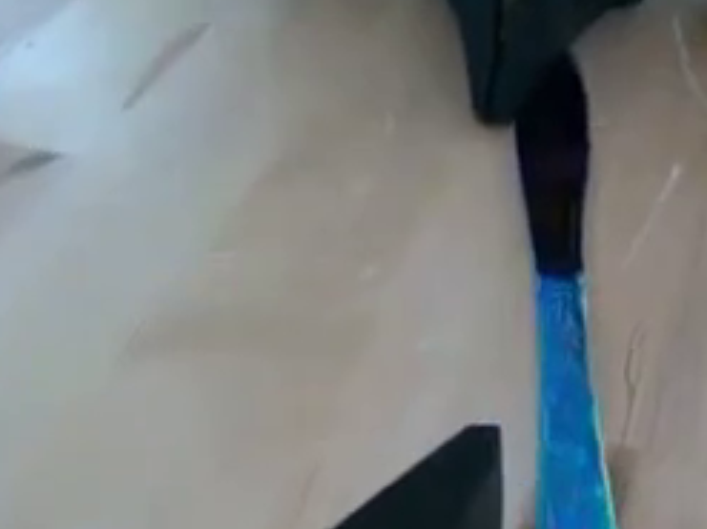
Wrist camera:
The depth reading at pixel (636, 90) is 259 mm.
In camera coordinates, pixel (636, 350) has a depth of 194 mm.
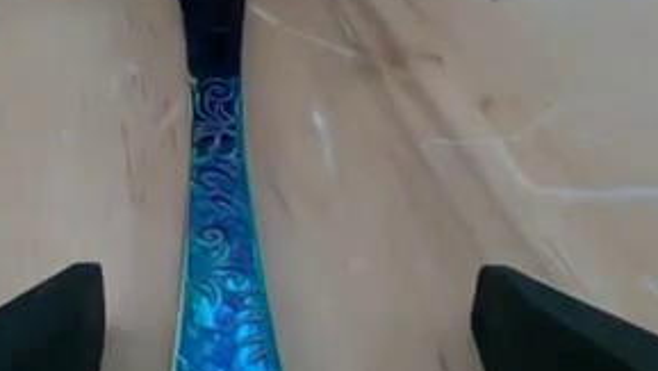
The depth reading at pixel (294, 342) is 110 mm.
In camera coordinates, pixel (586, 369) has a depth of 85 mm.
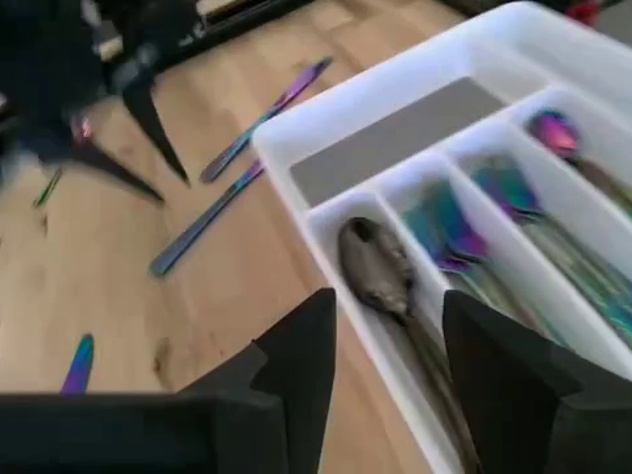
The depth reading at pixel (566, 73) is 379 mm.
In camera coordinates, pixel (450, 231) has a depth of 314 mm.
